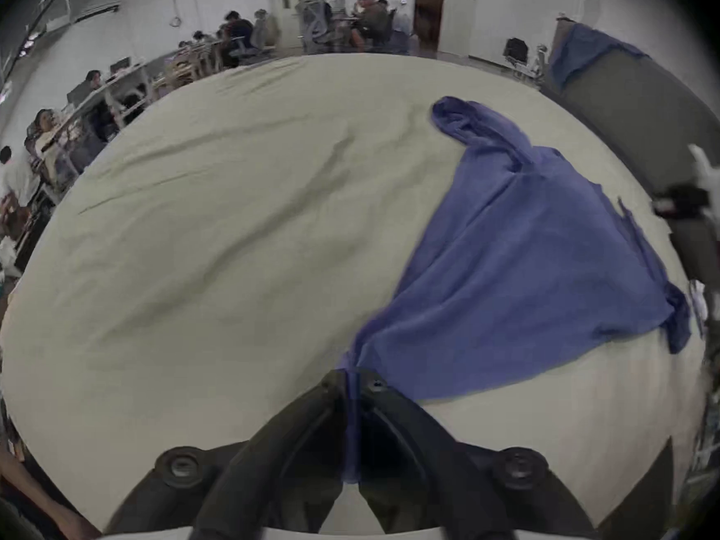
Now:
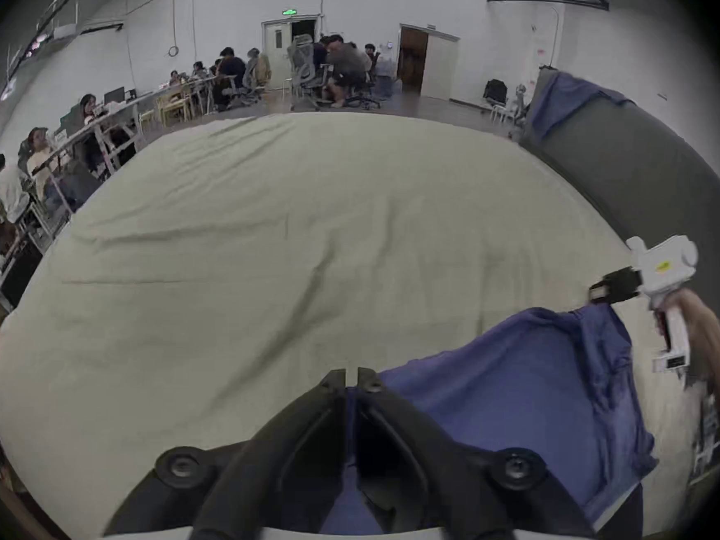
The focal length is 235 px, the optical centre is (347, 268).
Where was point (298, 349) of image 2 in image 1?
[316, 208]
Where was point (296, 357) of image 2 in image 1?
[314, 214]
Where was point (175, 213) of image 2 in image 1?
[191, 131]
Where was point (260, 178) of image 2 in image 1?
[277, 96]
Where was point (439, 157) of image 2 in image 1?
[457, 85]
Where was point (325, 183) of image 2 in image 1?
[343, 94]
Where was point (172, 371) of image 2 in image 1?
[173, 247]
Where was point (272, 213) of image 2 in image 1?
[290, 115]
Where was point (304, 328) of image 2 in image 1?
[323, 190]
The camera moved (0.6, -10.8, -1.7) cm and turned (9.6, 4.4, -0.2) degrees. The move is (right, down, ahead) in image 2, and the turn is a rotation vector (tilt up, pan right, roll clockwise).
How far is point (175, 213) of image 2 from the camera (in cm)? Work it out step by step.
Match in image 1: (191, 131)
Lens distortion: too large to triangulate
Depth by eye ~ 38.7 cm
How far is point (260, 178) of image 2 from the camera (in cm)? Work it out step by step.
Match in image 1: (277, 96)
Lens distortion: too large to triangulate
Depth by eye ~ 47.5 cm
